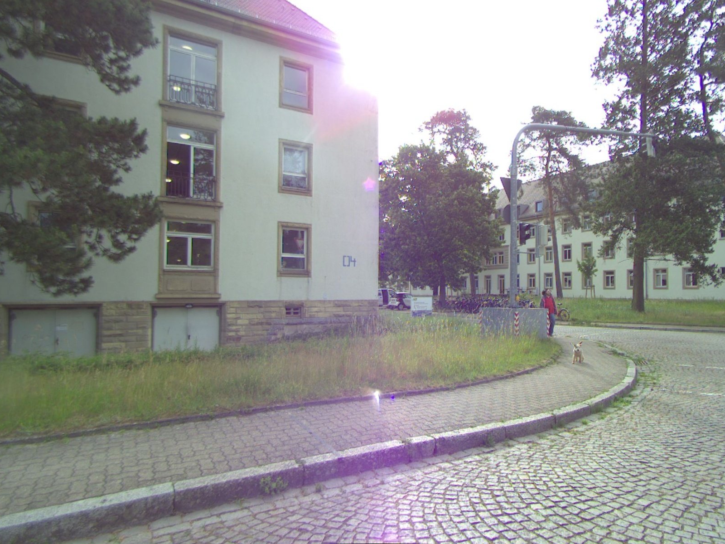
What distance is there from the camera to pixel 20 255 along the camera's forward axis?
886 cm

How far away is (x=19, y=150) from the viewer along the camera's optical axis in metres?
8.10

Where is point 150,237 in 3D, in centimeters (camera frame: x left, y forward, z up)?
(785, 1692, 121)

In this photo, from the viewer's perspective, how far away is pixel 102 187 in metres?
13.7

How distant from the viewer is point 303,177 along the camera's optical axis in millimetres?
19945

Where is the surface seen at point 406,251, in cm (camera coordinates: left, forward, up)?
(-329, 3297, 144)

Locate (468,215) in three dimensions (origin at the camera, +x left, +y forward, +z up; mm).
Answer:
(-7892, 32700, 4055)

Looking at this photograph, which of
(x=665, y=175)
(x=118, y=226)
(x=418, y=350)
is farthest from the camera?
(x=665, y=175)

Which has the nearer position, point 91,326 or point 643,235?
point 91,326

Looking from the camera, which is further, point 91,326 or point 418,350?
point 91,326

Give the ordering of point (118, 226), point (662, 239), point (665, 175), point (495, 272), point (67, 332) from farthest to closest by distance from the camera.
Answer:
1. point (495, 272)
2. point (665, 175)
3. point (662, 239)
4. point (67, 332)
5. point (118, 226)

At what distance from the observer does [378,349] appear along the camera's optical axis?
7679 mm

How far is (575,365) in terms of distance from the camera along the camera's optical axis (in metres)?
8.79

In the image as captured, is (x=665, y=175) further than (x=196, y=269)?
Yes

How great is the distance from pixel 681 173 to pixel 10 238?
2649 centimetres

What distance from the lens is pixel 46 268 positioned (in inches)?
364

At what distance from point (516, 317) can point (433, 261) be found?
2459 centimetres

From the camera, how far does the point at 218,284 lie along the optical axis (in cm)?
1802

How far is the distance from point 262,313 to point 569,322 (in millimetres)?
13766

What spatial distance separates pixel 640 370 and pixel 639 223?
15868 millimetres

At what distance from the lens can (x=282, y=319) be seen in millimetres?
19137

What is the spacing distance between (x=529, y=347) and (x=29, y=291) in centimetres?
1575

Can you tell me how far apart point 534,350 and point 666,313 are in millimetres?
16067
